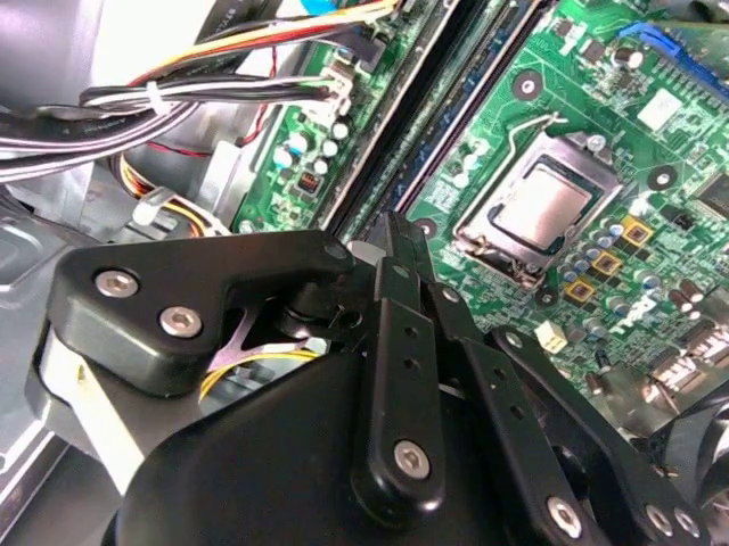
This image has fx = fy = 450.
Let's figure out how wide the processor socket located at (x=527, y=215) is.
Options: 13.4cm | 6.7cm
6.7cm
camera to the green circuit board located at (x=674, y=139) distance pls
Options: 18.6cm | 9.4cm
18.6cm
For this image, determine the depth of the processor socket located at (x=527, y=215).
Options: 20.2cm | 39.4cm | 10.3cm | 76.8cm
20.2cm
